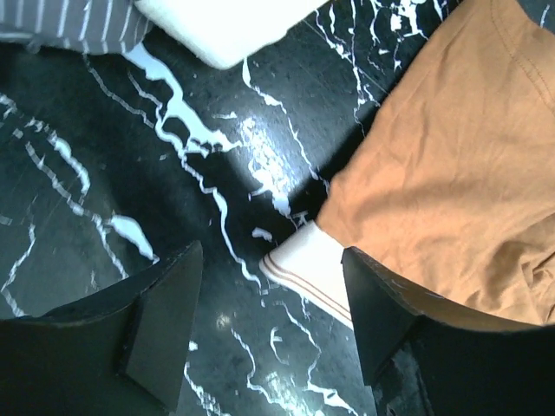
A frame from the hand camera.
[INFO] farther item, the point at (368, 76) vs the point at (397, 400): The point at (368, 76)
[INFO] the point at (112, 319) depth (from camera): 7 cm
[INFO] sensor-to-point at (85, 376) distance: 6 cm
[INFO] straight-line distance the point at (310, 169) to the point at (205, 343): 11 cm
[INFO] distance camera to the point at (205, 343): 19 cm
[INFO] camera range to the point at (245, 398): 21 cm
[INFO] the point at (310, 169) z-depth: 18 cm
